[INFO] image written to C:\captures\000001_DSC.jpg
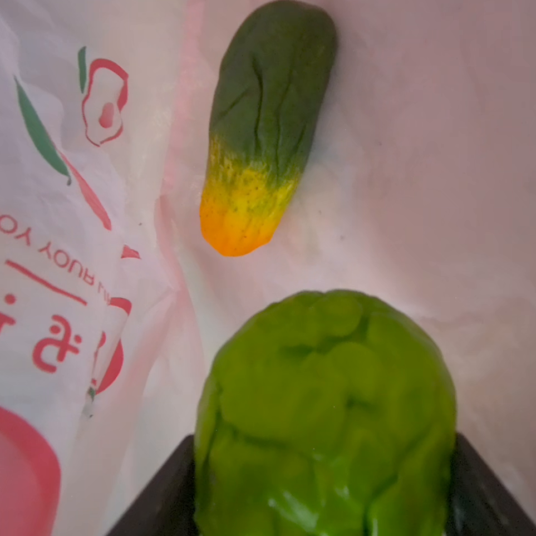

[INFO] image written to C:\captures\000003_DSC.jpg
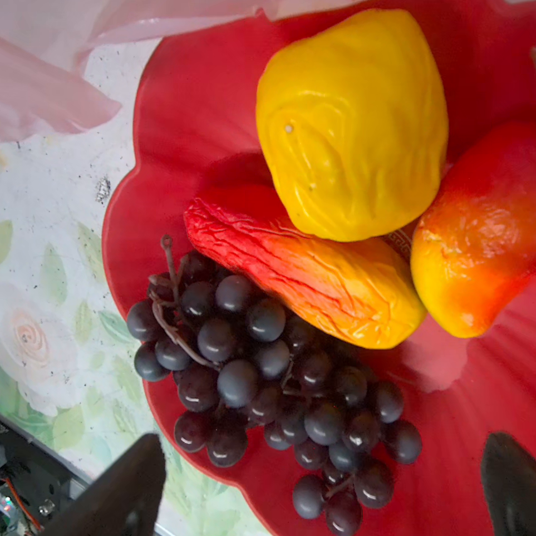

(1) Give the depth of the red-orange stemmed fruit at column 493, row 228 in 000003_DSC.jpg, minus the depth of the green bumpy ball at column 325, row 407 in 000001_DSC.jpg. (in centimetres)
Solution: 4.5 cm
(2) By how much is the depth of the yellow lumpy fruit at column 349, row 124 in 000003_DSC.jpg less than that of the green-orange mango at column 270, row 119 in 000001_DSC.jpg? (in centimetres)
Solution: 5.7 cm
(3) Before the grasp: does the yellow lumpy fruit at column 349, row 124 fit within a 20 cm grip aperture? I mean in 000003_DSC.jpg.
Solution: yes
